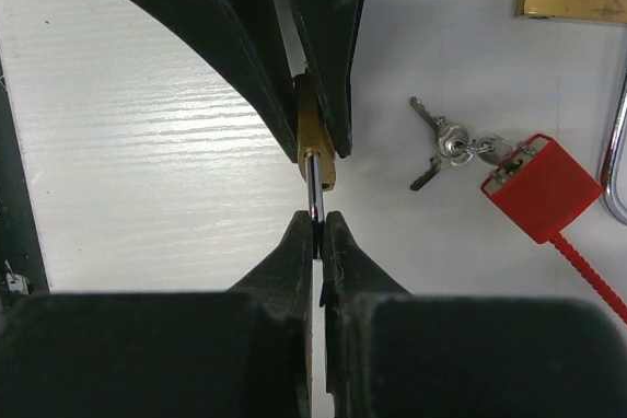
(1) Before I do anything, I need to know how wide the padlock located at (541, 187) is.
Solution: roughly 3.3 centimetres
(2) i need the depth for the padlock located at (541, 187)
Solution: roughly 16.5 centimetres
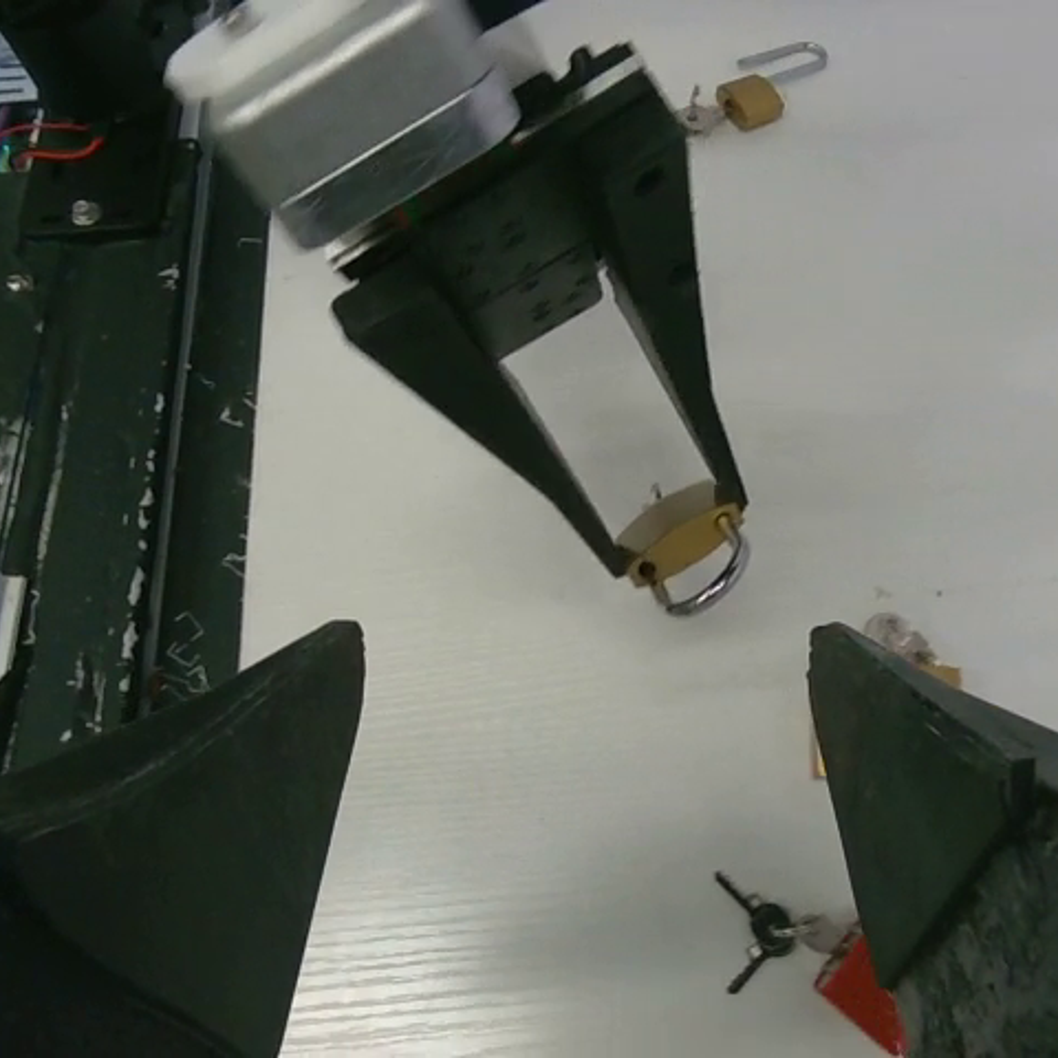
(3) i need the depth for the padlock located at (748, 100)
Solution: roughly 47.3 centimetres
